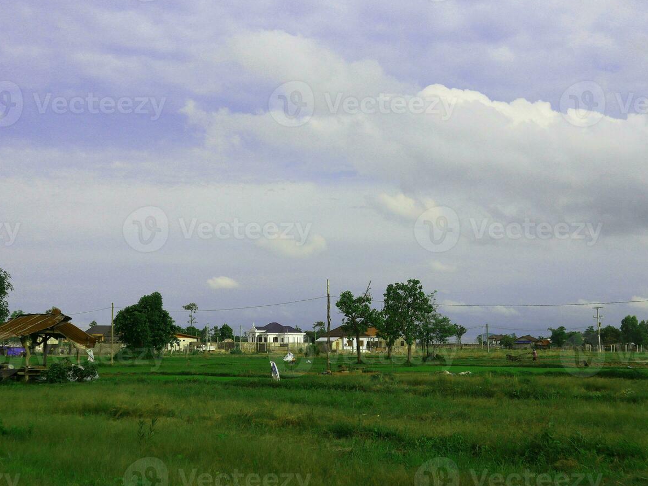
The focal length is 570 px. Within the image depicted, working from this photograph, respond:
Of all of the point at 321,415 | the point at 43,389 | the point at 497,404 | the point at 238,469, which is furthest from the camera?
the point at 43,389

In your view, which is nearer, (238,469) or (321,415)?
(238,469)

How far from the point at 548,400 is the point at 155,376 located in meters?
26.2

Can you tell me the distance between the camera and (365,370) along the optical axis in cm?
4259

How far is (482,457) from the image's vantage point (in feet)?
42.8

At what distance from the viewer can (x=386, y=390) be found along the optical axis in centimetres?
2781

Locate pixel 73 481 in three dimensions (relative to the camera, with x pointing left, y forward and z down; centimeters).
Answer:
(389, 884, 371)

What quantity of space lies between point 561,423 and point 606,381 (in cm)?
1571

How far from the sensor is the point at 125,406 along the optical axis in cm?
1924

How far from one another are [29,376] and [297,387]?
15.5 metres

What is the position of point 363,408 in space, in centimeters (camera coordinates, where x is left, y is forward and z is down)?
(-149, 2104, 615)

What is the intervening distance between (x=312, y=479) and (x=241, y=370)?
3458cm

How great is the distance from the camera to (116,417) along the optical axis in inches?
703

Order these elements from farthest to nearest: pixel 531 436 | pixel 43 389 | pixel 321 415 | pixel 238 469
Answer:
pixel 43 389 → pixel 321 415 → pixel 531 436 → pixel 238 469

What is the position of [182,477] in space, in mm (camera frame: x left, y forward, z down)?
(2292, 9222, 3811)

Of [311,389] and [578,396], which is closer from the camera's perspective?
[578,396]

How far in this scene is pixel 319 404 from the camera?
2238cm

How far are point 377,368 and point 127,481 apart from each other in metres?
40.8

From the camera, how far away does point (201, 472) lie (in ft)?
32.9

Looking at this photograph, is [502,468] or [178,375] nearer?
[502,468]

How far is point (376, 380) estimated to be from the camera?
31547 mm

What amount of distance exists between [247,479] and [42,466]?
12.3 ft

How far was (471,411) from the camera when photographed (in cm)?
2005
